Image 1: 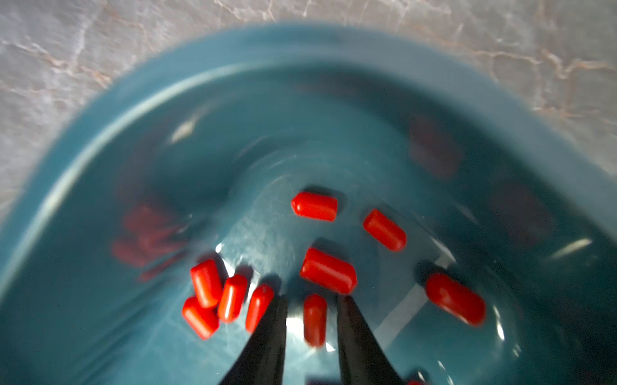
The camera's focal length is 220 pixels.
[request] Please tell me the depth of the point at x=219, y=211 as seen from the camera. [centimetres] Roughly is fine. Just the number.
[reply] 10
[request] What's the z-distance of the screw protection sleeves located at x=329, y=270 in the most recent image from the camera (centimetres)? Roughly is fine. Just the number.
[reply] 9
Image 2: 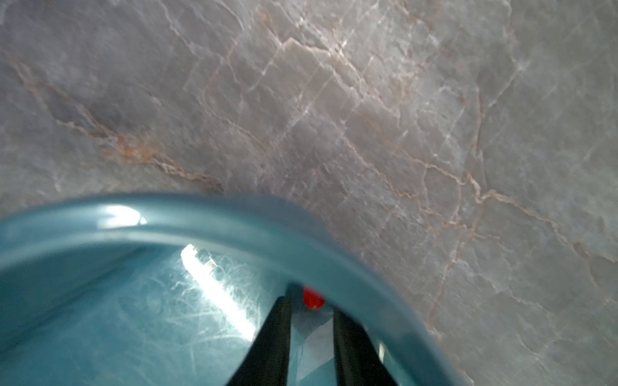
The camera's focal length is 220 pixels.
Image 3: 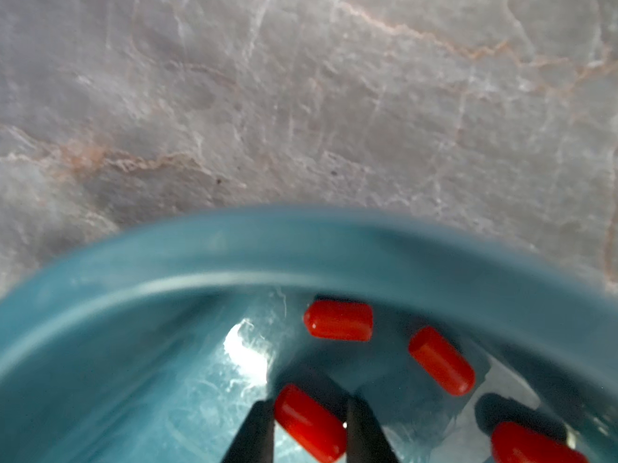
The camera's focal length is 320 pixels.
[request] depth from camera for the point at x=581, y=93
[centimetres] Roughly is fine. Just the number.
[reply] 8
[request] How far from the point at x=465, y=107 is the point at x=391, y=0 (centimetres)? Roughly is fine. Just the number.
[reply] 3
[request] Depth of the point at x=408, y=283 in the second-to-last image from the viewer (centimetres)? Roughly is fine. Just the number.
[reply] 10
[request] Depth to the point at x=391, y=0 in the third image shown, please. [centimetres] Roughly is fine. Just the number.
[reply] 8
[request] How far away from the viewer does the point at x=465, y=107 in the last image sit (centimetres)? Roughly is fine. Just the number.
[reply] 8
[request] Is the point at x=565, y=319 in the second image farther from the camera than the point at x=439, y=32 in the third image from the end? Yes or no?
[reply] Yes.
